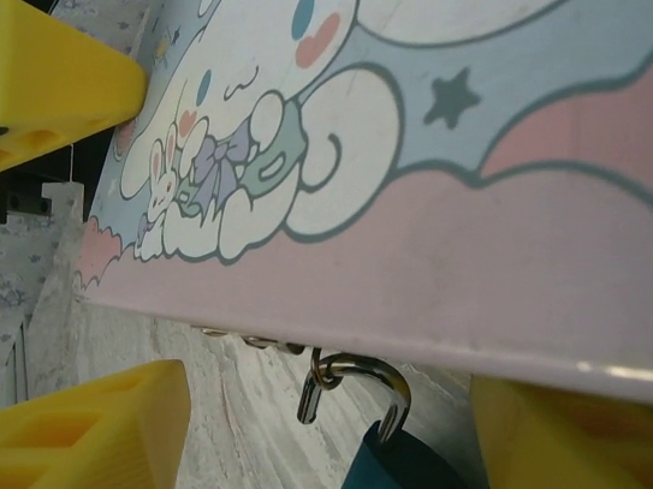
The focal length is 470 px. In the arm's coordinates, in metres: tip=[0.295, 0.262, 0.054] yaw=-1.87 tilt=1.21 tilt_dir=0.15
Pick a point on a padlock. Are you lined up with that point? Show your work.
Padlock: pixel (401, 459)
Where the gripper would land if lowered vertically: (450, 397)
Gap right in the image ≈ -0.004 m
Gap up in the image ≈ -0.013 m
Image right, in the arm's axes = (cos(yaw), sin(yaw)) = (cos(-1.87), sin(-1.87)) = (-0.295, -0.956)
Image up, in the arm's axes = (-sin(yaw), cos(yaw)) = (0.956, -0.295)
Move = gap right × image right + gap up × image up = -0.004 × (-0.295, -0.956) + (-0.013) × (0.956, -0.295) = (-0.011, 0.008) m
New position = tip + move = (0.295, 0.262) + (-0.011, 0.008) = (0.284, 0.270) m
Length of the move = √((-0.011)² + 0.008²) = 0.014 m
Lined up (within 0.02 m)? 0.014 < 0.02, so yes
